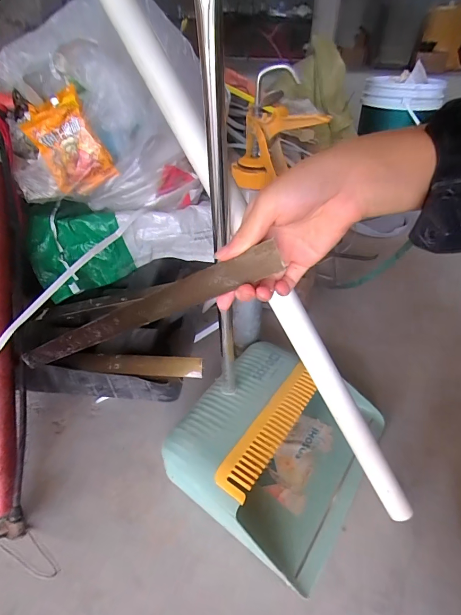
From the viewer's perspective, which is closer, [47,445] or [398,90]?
[47,445]

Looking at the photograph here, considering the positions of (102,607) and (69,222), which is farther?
(69,222)

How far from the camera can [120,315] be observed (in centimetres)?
35.0

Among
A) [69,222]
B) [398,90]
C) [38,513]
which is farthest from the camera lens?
[398,90]

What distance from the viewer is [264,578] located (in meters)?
0.422

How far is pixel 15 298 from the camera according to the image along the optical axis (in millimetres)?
518

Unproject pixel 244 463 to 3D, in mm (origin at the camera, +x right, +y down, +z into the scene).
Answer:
(17, 197, 445)

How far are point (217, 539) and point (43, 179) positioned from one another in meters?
0.562

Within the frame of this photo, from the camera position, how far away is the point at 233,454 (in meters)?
0.453

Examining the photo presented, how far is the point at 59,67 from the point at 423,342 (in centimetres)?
86.4

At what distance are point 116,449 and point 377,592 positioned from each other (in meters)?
0.398

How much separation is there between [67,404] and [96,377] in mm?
154

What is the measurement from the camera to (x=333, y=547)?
450mm

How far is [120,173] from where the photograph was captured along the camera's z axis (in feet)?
1.935

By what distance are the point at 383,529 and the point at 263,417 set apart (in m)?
0.210

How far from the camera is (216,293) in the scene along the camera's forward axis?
0.919ft

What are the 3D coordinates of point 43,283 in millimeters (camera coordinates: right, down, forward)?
(-313, -40, 588)

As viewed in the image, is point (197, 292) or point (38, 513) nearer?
point (197, 292)

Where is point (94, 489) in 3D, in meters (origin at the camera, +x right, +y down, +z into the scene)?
(-0.196, 0.261, 0.505)

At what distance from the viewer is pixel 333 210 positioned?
0.778 feet

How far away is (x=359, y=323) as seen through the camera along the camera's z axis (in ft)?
2.663

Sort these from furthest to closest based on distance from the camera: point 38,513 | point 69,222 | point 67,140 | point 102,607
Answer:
point 69,222 → point 67,140 → point 38,513 → point 102,607

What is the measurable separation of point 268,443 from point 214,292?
275mm
